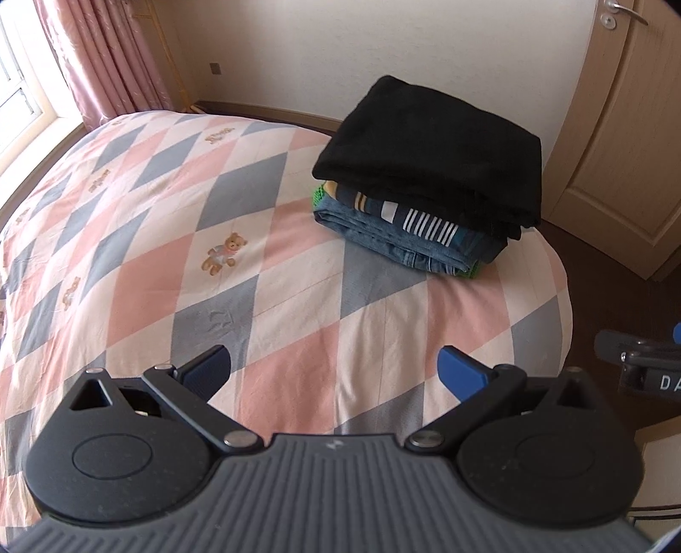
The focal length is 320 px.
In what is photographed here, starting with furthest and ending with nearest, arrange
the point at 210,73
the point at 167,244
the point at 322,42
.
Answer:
the point at 210,73, the point at 322,42, the point at 167,244

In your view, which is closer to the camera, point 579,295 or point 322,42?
point 579,295

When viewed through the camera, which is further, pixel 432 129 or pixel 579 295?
pixel 579 295

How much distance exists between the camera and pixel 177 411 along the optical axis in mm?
69

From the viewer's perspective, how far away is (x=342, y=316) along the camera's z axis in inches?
15.87

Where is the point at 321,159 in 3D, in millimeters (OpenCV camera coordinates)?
(-18, -139, 378)

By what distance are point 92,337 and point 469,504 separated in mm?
549

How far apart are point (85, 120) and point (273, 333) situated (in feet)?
5.861

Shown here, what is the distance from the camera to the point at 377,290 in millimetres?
420

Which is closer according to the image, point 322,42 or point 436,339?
point 436,339

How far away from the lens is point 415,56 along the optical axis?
106.3cm

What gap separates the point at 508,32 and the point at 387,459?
130.4 cm

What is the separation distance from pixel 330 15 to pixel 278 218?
1.171 m

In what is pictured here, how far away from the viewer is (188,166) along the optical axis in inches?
23.12

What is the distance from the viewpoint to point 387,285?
425mm

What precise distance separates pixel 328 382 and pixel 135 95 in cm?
187.4

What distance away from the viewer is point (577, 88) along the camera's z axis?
692 millimetres

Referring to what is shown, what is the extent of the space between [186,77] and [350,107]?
3.972 feet

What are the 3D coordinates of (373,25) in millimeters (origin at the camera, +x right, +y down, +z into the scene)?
(160, -1026, 1019)

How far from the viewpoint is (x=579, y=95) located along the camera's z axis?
703 millimetres

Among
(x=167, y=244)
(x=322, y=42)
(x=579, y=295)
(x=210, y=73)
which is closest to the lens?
(x=167, y=244)

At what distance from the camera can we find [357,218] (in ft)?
1.430

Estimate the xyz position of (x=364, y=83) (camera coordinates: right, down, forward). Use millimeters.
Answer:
(138, -881, 1299)
